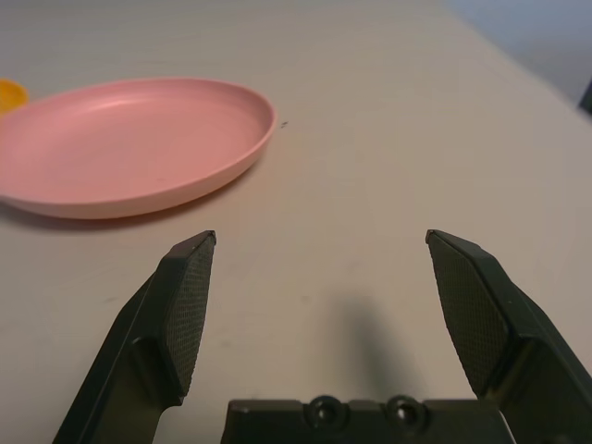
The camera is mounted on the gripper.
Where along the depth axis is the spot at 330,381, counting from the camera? 5.5 inches.
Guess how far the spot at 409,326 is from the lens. 6.3 inches.
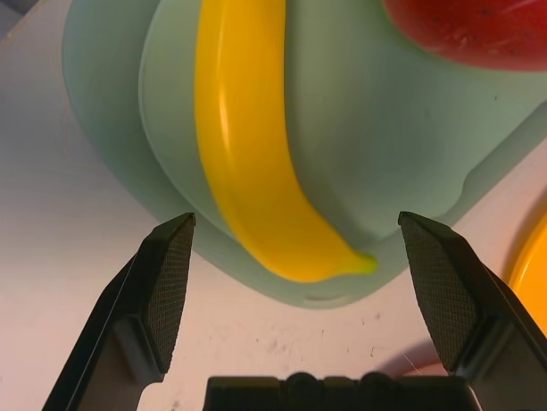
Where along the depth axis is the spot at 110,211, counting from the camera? 6.6 inches.
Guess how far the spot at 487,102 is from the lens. 7.5 inches.
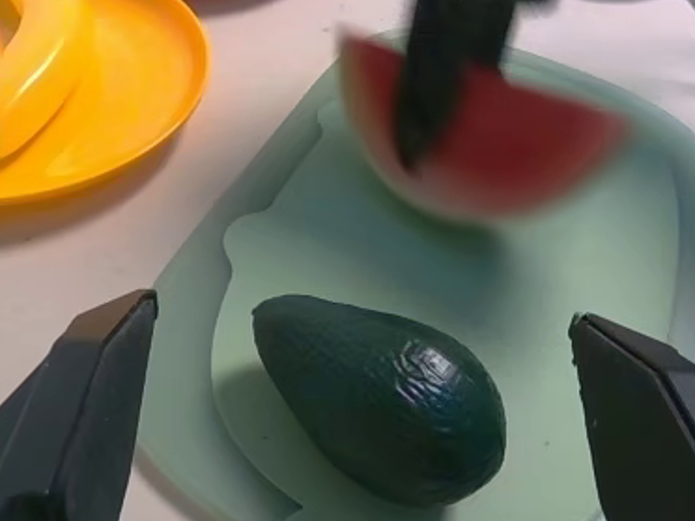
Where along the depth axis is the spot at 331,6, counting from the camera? 18.1 inches.
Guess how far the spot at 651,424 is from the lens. 3.9 inches.
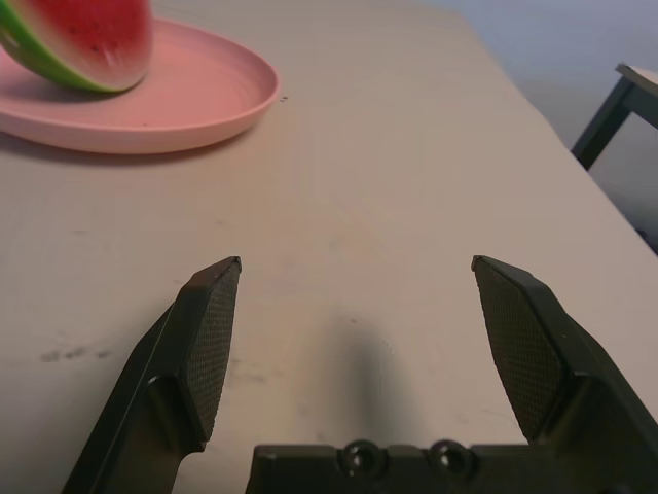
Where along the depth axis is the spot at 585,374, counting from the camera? 3.0 inches.
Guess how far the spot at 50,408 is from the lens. 4.4 inches.
